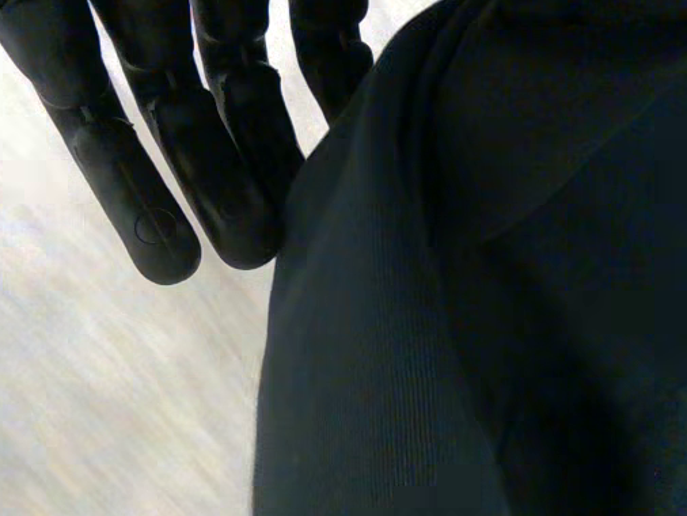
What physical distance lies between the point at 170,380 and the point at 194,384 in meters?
0.029

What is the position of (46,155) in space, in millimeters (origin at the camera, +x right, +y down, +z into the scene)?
(-347, -120, 602)

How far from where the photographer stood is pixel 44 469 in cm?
53.6

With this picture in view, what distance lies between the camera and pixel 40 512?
20.73 inches

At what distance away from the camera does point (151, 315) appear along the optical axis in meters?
0.611

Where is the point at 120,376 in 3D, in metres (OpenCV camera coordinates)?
(-0.253, 0.135, 0.584)

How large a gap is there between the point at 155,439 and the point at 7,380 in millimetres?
170

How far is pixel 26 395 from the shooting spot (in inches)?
21.42

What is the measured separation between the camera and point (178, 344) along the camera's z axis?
616mm

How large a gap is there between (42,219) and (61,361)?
164 millimetres

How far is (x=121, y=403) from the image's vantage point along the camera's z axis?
1.899ft

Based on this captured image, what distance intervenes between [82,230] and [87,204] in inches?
1.26

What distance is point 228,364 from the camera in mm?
634

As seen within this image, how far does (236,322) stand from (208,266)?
77 millimetres

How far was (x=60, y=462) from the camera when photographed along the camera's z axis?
1.782ft

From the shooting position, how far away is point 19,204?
1.902ft

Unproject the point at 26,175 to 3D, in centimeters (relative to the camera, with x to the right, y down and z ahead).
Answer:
(-36.4, -9.5, 58.9)

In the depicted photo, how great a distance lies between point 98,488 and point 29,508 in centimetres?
6.9
